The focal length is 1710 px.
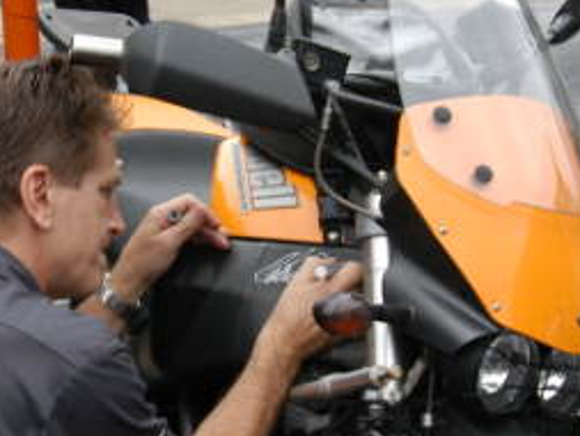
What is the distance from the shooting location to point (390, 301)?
274 centimetres

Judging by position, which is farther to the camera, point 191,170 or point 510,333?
point 191,170

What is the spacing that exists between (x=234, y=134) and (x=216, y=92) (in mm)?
735

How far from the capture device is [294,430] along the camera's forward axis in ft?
9.61

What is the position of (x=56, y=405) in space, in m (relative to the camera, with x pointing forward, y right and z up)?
(2.20, -0.30, -0.24)

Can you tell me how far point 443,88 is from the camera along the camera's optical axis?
2.97m

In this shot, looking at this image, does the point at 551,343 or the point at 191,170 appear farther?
the point at 191,170

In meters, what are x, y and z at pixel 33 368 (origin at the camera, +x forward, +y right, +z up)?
(2.20, -0.33, -0.19)

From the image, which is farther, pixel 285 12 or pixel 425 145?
pixel 285 12

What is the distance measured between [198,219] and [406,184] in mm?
457

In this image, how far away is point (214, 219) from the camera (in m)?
3.12

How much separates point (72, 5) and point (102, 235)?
18.0 feet

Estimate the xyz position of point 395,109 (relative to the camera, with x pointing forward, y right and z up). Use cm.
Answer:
(299, 18, 19)

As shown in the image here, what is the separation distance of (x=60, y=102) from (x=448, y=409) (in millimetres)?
841

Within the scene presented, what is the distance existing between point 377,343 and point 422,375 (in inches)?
3.7

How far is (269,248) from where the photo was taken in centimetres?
313

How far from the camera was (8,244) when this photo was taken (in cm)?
238

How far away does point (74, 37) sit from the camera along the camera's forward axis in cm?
312

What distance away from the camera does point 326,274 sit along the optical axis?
2823mm

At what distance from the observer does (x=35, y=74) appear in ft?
7.98

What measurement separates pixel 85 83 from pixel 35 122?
0.12 metres
